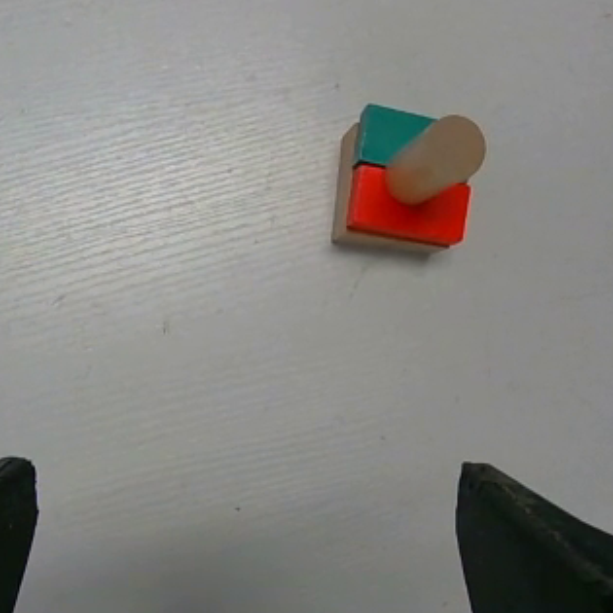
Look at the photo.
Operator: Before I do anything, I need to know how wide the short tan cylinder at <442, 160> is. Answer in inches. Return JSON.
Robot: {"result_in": 0.9}
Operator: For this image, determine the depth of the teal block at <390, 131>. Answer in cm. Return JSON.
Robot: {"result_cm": 32.4}
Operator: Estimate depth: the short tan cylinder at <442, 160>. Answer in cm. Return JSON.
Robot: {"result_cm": 28.0}
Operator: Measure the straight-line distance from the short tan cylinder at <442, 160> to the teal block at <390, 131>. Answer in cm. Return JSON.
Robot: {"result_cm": 5.2}
